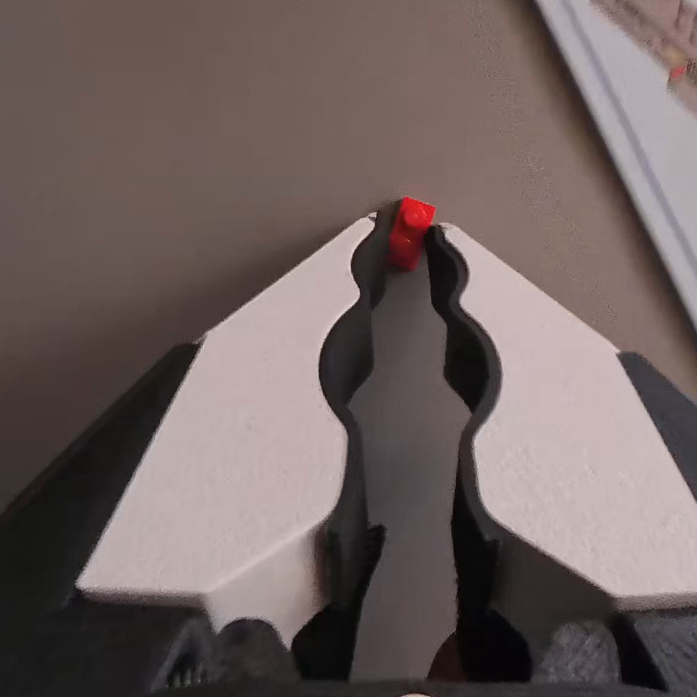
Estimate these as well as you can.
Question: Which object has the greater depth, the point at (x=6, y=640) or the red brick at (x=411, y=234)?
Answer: red brick at (x=411, y=234)

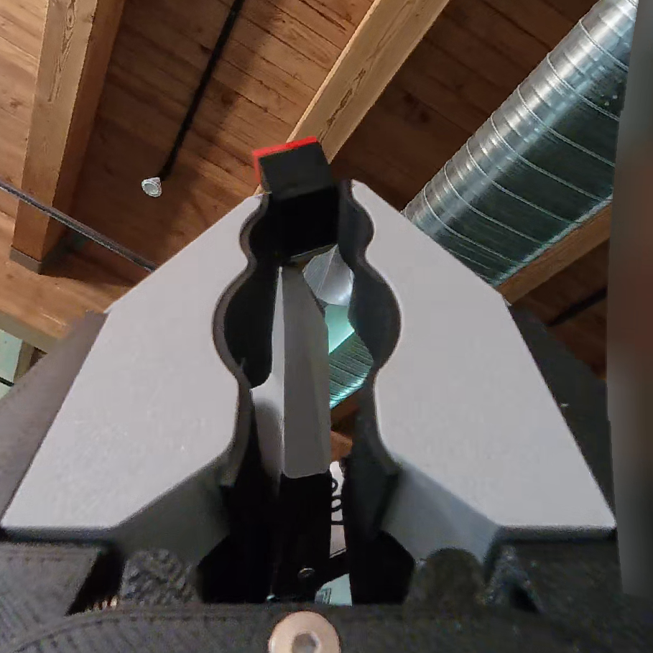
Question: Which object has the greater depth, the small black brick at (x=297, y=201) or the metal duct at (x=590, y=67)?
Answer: metal duct

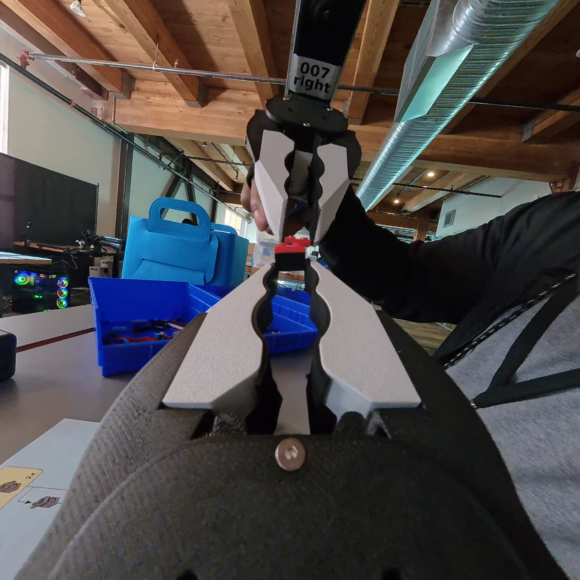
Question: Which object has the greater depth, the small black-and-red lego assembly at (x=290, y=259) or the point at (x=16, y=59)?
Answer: point at (x=16, y=59)

